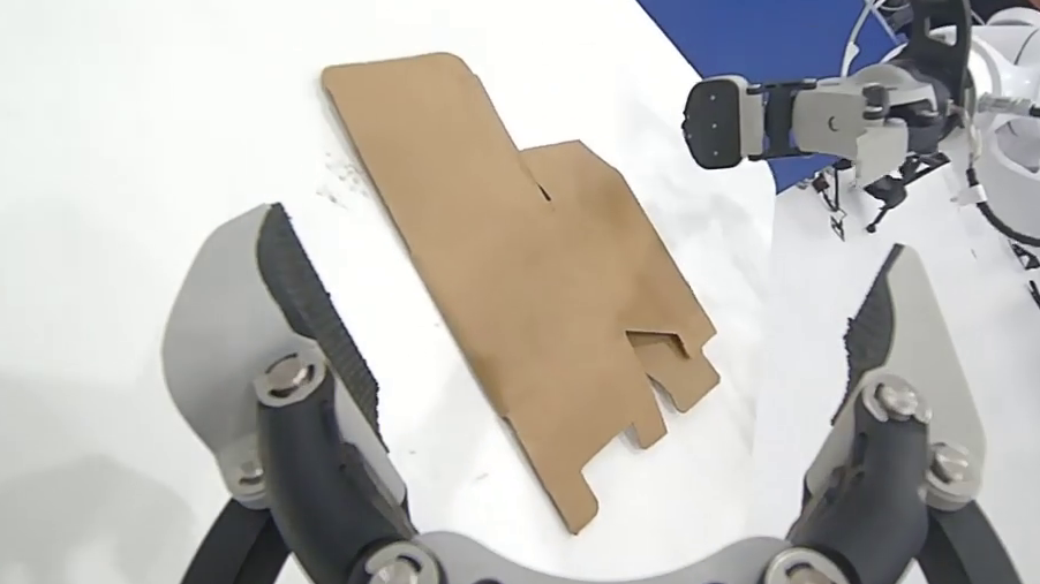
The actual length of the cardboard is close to 0.239 meters.
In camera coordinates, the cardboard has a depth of 0.284 meters.
